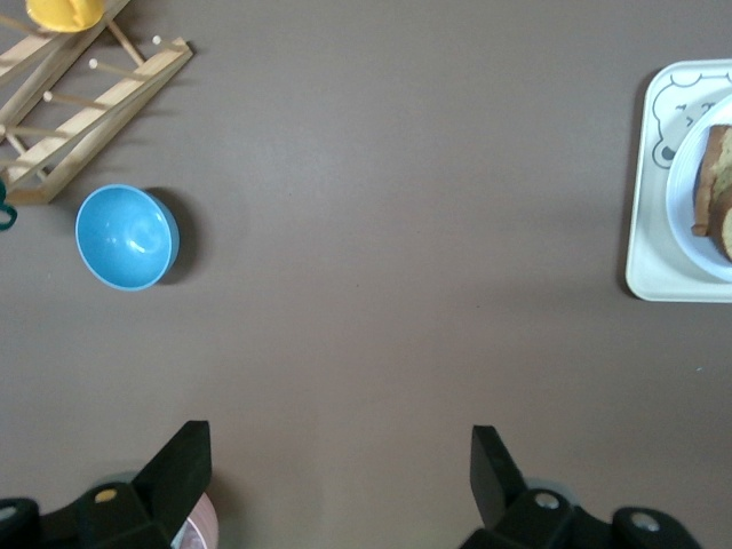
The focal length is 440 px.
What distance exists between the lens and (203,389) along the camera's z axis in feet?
2.130

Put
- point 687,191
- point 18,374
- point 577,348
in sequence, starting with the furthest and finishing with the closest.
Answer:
point 18,374, point 577,348, point 687,191

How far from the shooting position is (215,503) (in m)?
0.686

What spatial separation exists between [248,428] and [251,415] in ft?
0.070

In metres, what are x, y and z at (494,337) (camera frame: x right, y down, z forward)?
(0.162, 0.076, 0.574)

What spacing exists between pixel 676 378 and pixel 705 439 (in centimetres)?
9.3

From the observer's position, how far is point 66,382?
68.0cm

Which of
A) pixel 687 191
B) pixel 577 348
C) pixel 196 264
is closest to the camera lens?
pixel 687 191

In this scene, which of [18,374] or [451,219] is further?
[18,374]

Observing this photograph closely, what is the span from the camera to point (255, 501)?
26.58 inches

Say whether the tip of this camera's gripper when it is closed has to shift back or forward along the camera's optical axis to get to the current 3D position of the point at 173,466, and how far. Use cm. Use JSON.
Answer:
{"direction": "back", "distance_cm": 4.2}

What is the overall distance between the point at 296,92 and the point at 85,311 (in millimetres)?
446

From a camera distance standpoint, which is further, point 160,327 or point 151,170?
point 160,327

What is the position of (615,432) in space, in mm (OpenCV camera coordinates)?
(323, 201, 577)

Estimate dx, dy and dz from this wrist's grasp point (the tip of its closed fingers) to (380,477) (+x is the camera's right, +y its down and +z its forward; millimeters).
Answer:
(26, 223, 473)

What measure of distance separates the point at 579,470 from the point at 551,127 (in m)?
0.449

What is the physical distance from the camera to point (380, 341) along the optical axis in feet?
1.958

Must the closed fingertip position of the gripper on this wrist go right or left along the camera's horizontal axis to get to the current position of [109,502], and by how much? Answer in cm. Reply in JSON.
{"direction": "left", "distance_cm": 5.0}

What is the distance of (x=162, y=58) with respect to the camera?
1.776 feet

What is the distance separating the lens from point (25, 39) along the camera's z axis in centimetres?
52.9

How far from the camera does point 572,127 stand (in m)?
0.513

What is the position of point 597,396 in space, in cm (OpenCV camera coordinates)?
(29.5, 15.1, 57.1)

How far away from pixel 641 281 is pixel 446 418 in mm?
300

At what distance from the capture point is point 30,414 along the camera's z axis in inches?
27.61

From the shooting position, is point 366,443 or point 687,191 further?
point 366,443

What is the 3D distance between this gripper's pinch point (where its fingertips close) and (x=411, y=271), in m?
0.419

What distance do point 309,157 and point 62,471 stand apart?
65.0cm
